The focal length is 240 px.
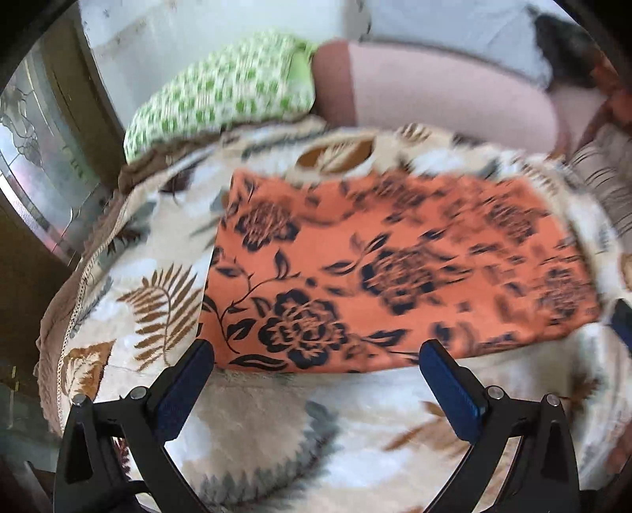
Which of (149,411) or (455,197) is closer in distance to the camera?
(149,411)

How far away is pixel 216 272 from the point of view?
0.236 m

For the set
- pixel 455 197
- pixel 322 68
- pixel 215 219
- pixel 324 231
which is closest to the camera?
pixel 324 231

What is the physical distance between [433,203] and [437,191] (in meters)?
0.033

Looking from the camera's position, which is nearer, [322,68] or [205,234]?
[205,234]

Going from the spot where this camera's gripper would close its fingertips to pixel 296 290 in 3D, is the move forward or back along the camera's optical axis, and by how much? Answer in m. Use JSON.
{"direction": "forward", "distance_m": 0.091}

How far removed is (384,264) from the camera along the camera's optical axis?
231 mm

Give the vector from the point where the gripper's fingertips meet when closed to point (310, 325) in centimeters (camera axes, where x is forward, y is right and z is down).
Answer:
(7.4, -0.3, 1.2)

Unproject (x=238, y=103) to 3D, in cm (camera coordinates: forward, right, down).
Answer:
(38.8, -15.5, -34.0)

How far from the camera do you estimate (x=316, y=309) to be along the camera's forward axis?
212 millimetres

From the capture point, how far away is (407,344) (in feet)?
0.616

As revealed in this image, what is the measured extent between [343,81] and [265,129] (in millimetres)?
216

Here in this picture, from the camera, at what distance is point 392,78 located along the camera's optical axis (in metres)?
0.397

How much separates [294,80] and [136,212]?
1.358 ft

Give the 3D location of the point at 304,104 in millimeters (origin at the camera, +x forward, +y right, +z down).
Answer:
(404, -21, -337)

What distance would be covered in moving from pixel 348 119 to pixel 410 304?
468 mm

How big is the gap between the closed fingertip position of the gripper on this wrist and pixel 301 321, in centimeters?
7.7

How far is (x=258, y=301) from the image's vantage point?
0.216 meters

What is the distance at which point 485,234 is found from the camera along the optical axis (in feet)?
0.795

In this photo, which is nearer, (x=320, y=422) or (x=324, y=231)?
(x=320, y=422)

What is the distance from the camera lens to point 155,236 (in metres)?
0.337

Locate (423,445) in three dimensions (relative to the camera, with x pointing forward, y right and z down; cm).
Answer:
(15.0, 9.1, 14.6)

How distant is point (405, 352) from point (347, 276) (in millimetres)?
88

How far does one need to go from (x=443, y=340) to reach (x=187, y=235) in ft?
1.153

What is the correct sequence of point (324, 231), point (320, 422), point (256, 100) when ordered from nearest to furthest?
point (320, 422), point (324, 231), point (256, 100)

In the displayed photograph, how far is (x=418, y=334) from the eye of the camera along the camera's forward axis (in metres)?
0.190

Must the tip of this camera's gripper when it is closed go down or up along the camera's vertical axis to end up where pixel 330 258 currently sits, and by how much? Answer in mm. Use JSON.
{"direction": "up", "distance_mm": 48}
